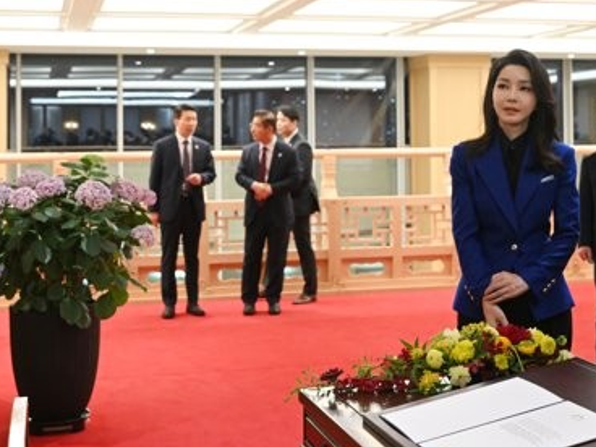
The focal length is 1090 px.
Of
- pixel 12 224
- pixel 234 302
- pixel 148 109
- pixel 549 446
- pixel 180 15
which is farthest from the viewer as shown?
pixel 148 109

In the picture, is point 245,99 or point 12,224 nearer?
point 12,224

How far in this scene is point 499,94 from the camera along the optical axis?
3.35m

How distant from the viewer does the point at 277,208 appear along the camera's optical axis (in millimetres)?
8843

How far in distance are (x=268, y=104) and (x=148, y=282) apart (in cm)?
627

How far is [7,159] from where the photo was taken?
9.76m

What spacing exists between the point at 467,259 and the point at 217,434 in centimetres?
231

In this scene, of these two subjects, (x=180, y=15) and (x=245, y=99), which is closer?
(x=180, y=15)

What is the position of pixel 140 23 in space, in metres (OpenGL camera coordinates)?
(-1.93, 2.45, -13.30)

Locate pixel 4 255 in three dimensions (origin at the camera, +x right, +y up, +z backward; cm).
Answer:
(-138, -14, -526)

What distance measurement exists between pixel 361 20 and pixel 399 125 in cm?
350

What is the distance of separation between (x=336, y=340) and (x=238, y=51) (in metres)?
8.03

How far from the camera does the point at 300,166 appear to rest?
29.3 ft

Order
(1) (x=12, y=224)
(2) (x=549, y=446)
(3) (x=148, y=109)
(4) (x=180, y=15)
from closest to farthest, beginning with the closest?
(2) (x=549, y=446), (1) (x=12, y=224), (4) (x=180, y=15), (3) (x=148, y=109)

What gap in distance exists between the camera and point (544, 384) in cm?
236

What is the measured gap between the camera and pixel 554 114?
346 cm

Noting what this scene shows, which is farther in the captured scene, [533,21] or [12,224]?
[533,21]

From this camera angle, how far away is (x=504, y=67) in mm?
3373

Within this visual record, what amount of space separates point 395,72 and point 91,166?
1128 centimetres

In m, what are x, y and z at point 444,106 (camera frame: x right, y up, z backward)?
(2.14, 1.72, -15.84)

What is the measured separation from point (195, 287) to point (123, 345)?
119 cm

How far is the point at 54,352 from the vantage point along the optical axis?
5442 mm

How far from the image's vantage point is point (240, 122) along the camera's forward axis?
52.0 ft
